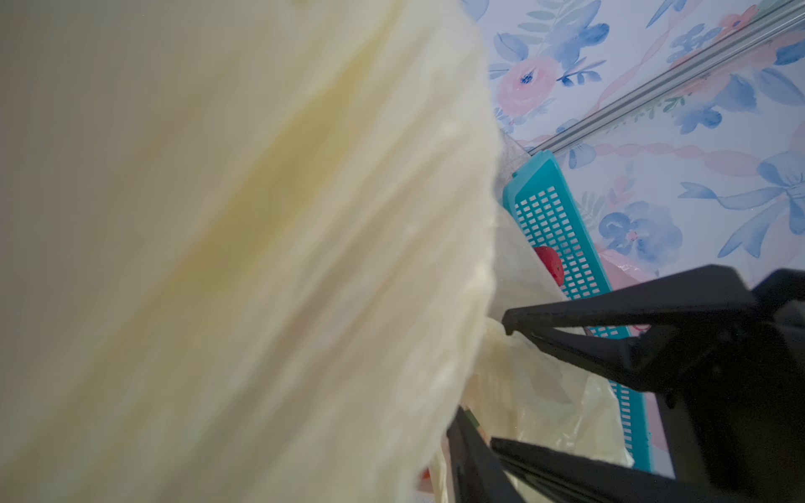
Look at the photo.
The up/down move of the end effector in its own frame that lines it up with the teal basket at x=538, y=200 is 0.037 m down.
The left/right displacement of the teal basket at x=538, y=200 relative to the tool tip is 0.220 m to the right.
